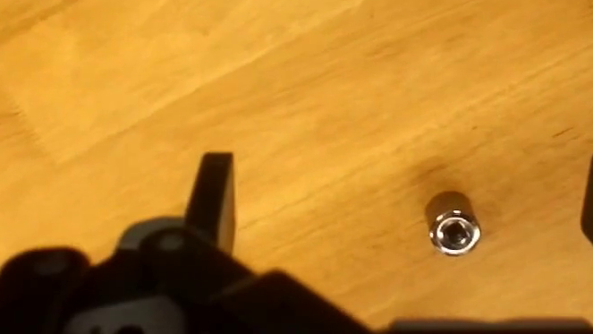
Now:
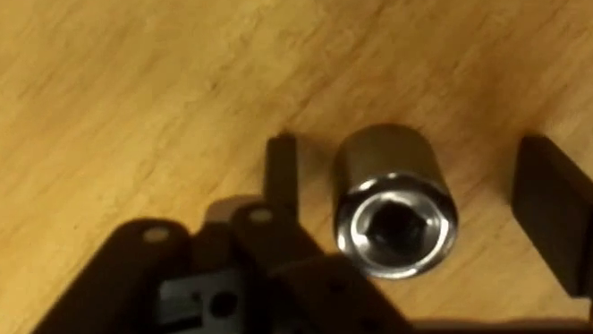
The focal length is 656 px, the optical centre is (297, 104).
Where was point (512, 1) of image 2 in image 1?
[540, 162]
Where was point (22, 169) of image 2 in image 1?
[309, 148]
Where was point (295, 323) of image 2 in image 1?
on the gripper
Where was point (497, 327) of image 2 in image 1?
on the gripper
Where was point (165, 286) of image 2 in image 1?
on the gripper
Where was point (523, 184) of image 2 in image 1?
on the gripper
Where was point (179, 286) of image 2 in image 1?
on the gripper
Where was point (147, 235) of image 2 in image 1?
on the gripper
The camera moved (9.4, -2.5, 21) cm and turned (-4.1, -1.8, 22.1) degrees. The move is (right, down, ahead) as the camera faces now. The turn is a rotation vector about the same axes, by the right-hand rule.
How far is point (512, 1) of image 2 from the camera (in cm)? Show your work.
In image 1: (540, 162)
Lens distortion: small
Corrected for the turn = (540, 162) rotated by (4.1, 1.8, -22.1) degrees = (559, 16)
Parallax in x = 559 - 512 = 47 px
Pixels from centre = 559 - 297 = 262 px
Depth = (focal length × move right - pixels from centre × move ahead) / parallax = (656 × 9.4 - 262 × 21) / 47 = (6166.4 - 5502) / 47 = 664.4 / 47 = 14.1 cm
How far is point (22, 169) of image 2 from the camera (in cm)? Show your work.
In image 1: (309, 148)
Lens distortion: small
Corrected for the turn = (309, 148) rotated by (4.1, 1.8, -22.1) degrees = (336, 91)
Parallax in x = 336 - 22 = 314 px
Pixels from centre = 336 - 297 = 39 px
Depth = (focal length × move right - pixels from centre × move ahead) / parallax = (656 × 9.4 - 39 × 21) / 314 = (6166.4 - 819) / 314 = 5347.4 / 314 = 17.0 cm
